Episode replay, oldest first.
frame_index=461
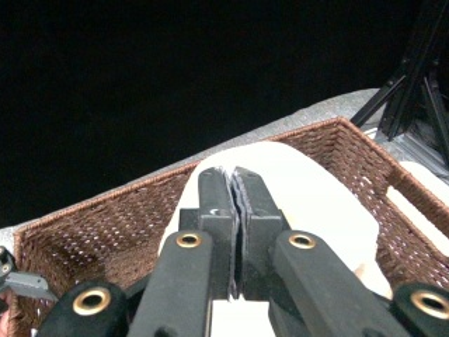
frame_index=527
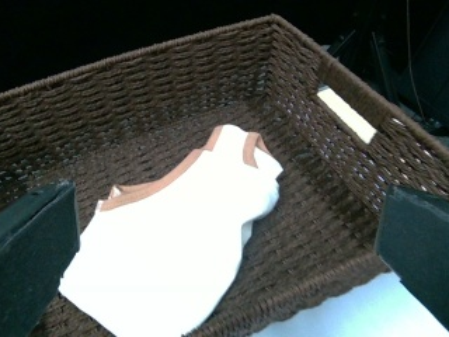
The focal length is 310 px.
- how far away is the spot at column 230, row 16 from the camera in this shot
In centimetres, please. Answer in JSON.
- {"value_cm": 102.5}
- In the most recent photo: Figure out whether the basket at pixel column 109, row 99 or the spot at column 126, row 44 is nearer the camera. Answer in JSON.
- {"value": "basket at pixel column 109, row 99"}
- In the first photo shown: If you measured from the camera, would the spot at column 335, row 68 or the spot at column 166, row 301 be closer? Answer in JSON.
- {"value": "spot at column 166, row 301"}
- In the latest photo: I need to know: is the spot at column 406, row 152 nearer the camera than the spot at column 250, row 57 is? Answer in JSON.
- {"value": true}
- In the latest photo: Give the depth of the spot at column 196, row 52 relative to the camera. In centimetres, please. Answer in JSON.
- {"value_cm": 32.6}
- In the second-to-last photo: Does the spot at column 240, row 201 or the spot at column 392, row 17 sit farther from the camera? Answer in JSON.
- {"value": "spot at column 392, row 17"}
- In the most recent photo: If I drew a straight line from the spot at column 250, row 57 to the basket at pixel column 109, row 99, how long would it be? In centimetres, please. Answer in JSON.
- {"value_cm": 16.9}
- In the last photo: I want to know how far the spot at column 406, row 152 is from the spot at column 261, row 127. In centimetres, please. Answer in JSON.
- {"value_cm": 17.3}
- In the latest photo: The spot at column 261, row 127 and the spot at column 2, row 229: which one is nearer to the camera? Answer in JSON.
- {"value": "spot at column 2, row 229"}
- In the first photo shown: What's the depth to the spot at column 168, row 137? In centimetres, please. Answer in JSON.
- {"value_cm": 107.7}
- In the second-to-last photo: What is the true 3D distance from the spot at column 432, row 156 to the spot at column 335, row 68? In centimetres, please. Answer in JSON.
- {"value_cm": 55.3}
